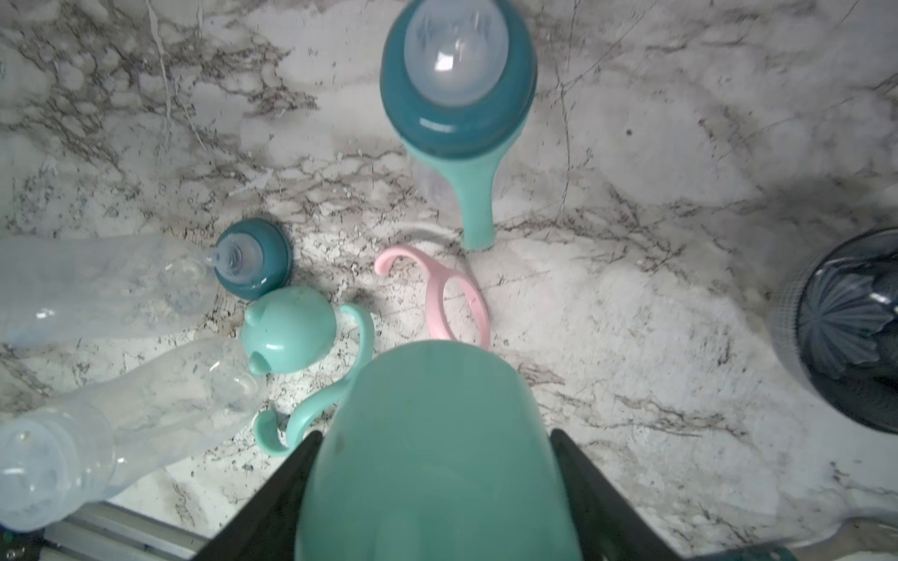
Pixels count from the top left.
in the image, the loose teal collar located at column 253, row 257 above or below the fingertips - above
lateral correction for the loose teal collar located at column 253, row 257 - 15.6 cm to the left
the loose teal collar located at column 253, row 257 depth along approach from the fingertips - 17.6 cm
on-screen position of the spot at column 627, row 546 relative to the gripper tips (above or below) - below
